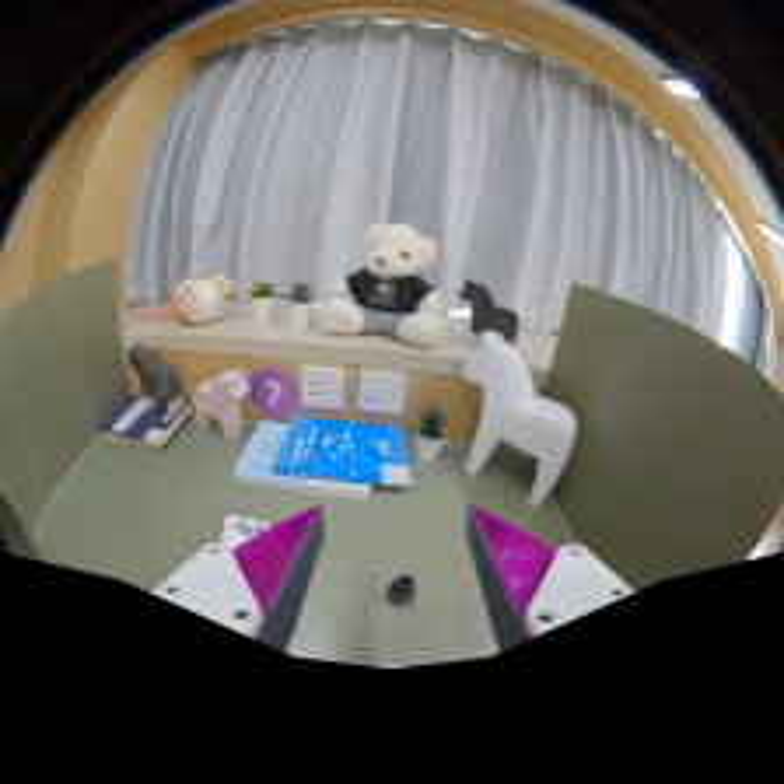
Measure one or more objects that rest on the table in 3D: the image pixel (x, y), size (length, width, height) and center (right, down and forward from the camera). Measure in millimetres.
small black object: [400, 589]; [31, 16, 59]; [9, 243, 308] mm

